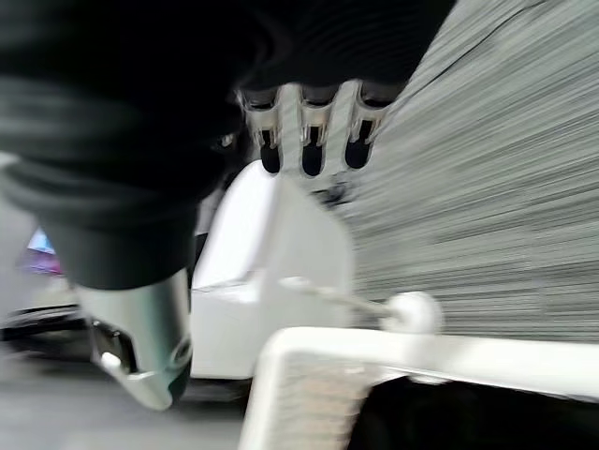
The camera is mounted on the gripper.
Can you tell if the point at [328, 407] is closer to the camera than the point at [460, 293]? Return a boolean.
True
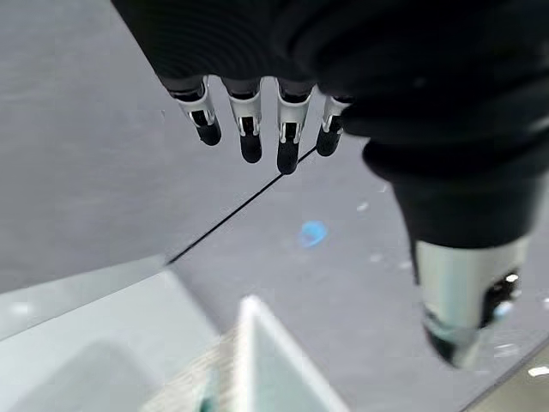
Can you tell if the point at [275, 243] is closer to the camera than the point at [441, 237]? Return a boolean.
False
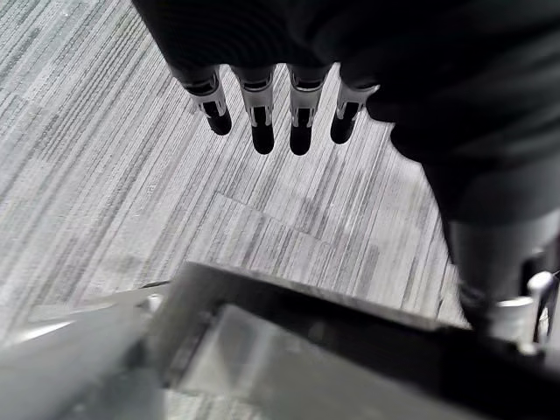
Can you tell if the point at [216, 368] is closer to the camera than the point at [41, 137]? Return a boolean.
True
